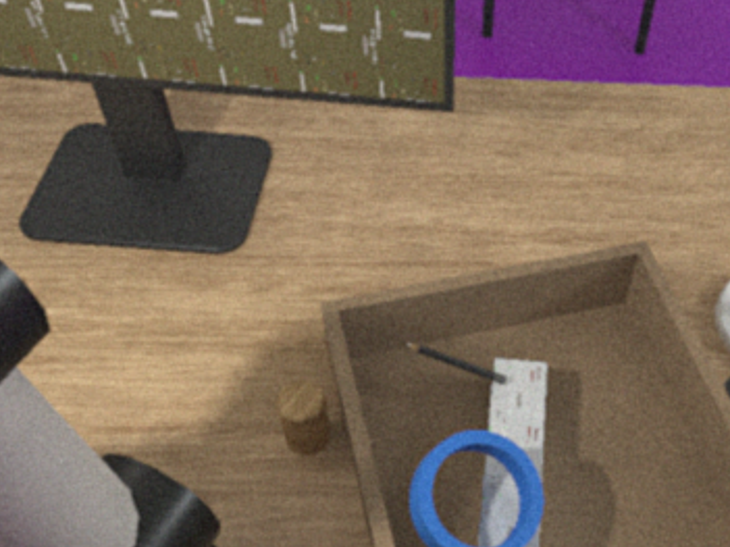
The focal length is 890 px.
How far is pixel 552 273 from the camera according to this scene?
782 mm

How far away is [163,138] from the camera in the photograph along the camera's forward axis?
0.931 meters

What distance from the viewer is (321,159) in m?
0.999

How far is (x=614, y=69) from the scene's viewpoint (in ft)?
6.941

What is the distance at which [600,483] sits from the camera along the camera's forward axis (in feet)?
2.350

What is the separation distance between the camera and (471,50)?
2183 mm

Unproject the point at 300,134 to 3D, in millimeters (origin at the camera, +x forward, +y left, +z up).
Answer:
(1027, 66, 154)

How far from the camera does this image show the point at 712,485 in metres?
0.706

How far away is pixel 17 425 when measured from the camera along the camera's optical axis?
0.491m

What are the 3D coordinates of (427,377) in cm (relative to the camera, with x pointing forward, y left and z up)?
(79.9, -5.8, -9.3)
